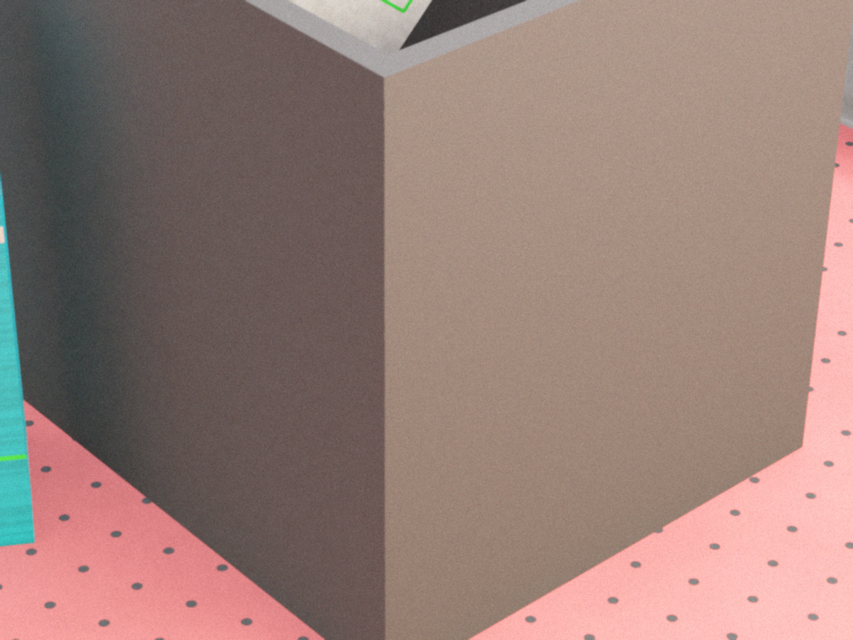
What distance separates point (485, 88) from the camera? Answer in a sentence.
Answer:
In camera coordinates, point (485, 88) has a depth of 69.1 centimeters.
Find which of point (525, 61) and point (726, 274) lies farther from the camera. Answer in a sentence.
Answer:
Given point (525, 61) and point (726, 274), the farther one from the lens is point (726, 274).
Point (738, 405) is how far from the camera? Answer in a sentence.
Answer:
Along the camera's viewing axis, point (738, 405) is 85.2 centimeters out.
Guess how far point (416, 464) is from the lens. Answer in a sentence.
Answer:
The depth of point (416, 464) is 74.4 centimeters.
